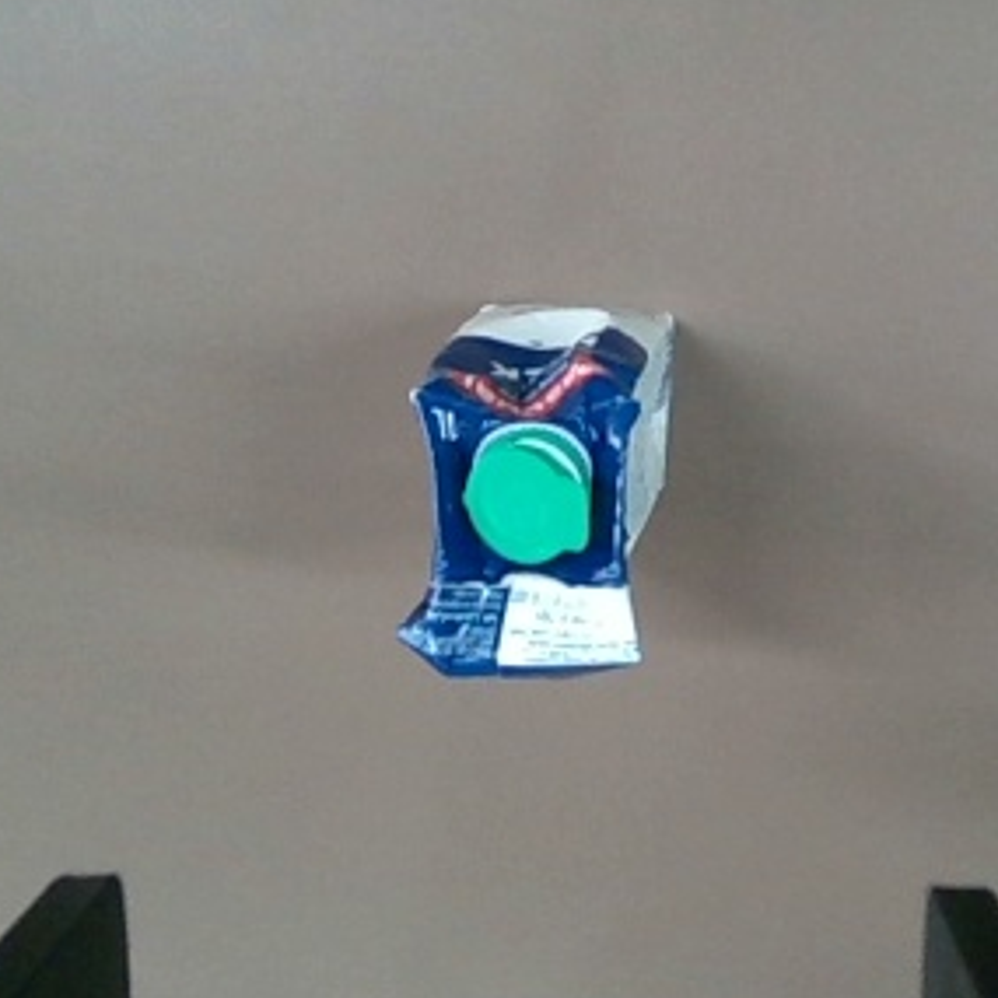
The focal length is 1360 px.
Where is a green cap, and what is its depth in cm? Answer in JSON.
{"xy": [530, 470], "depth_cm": 33.3}
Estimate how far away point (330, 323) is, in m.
0.53
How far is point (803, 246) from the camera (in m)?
0.52
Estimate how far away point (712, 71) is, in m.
0.51
